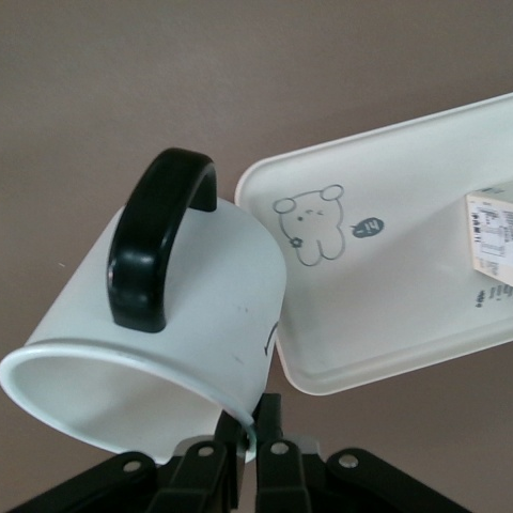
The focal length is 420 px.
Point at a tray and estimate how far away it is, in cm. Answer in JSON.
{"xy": [363, 211], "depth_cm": 35.0}
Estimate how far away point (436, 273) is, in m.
0.372
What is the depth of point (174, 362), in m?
0.118
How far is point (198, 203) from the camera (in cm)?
15.4
